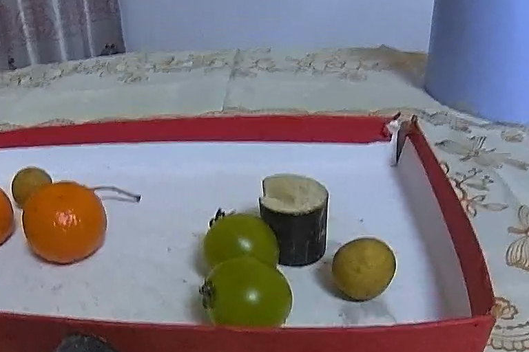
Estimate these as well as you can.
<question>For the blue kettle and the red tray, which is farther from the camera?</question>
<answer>the blue kettle</answer>
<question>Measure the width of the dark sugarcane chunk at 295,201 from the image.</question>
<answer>3.1 cm</answer>
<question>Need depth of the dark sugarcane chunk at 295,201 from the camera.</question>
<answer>24.5 cm</answer>
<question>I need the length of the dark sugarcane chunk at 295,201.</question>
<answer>4.7 cm</answer>
